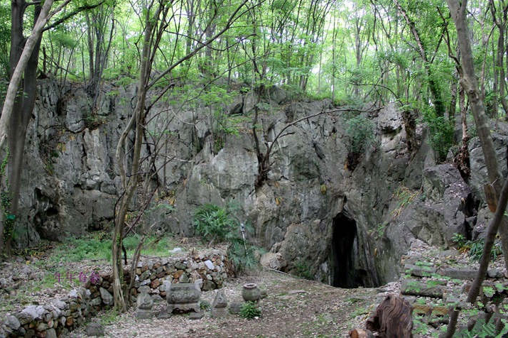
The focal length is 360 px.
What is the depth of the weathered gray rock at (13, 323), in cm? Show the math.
Edge pixels: (3, 323), (20, 323)
Real span ~ 22.4 cm
Apparent span = 20 - 3 = 17 px
Distance = focal length * real span / apparent span = 360 * 22.4 / 17 = 474.4 cm
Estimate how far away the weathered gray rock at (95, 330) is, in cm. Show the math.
Edge pixels: (85, 329), (104, 329)
Real span ~ 28.5 cm
Apparent span = 104 - 85 = 19 px
Distance = focal length * real span / apparent span = 360 * 28.5 / 19 = 540.0 cm
